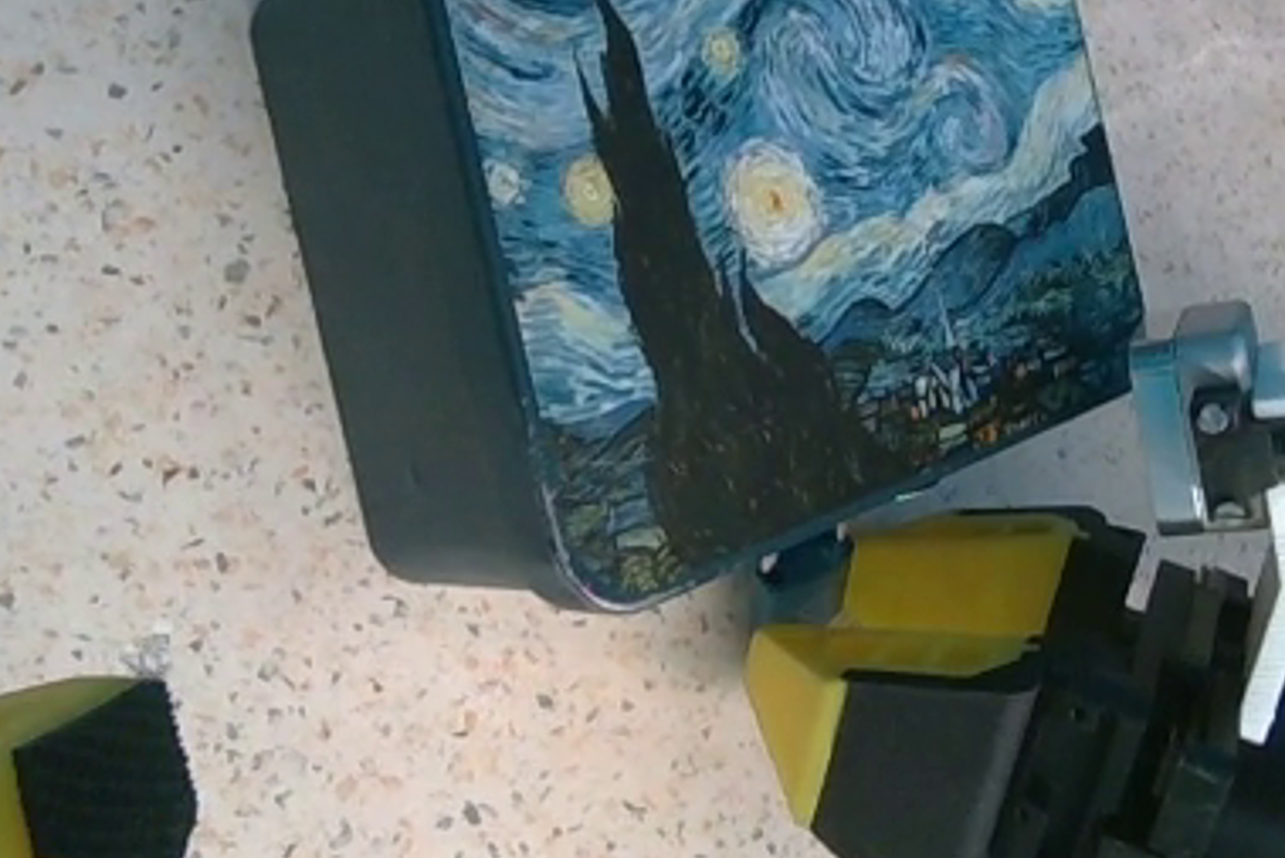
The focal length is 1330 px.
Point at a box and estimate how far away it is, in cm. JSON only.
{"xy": [703, 188], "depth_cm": 23.5}
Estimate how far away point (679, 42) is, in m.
0.23
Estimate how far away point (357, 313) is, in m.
0.24
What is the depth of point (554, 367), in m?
0.21
